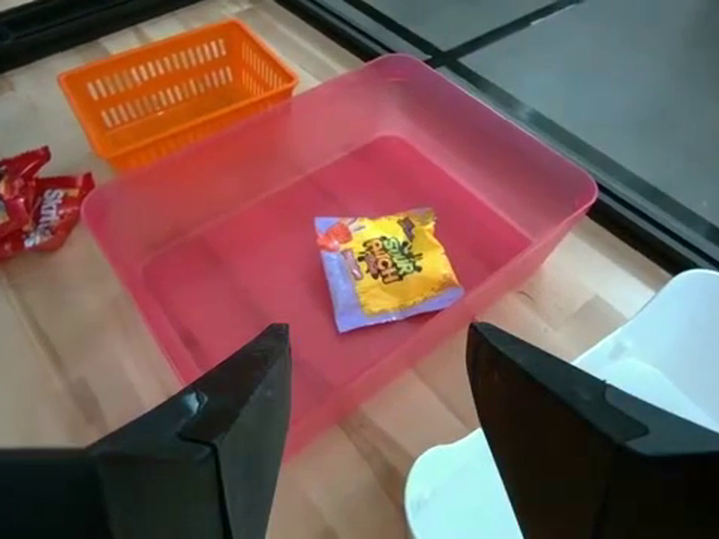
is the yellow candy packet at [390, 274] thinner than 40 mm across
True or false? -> false
